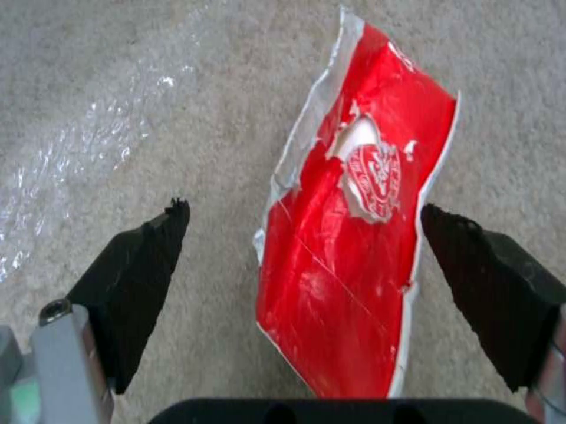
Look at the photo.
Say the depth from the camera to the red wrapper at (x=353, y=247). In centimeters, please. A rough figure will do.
I'd estimate 13 cm.
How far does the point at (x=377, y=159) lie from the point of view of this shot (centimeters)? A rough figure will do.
I'd say 14 cm.
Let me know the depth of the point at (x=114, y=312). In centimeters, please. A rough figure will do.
Estimated at 7 cm.
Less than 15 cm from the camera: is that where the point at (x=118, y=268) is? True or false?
true
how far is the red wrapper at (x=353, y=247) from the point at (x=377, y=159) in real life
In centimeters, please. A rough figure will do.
That's roughly 3 cm.
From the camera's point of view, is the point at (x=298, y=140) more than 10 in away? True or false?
false
